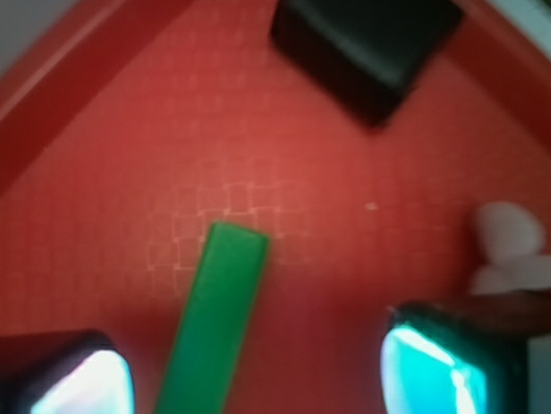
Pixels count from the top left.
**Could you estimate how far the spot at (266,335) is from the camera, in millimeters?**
around 112 mm

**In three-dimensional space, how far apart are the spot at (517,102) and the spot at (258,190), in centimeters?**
around 10.1 cm

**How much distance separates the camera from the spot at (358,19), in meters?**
around 0.109 m

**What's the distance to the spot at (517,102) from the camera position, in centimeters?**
around 12.7 cm

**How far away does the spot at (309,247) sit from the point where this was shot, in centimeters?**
around 11.8 cm

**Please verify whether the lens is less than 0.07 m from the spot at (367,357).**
no

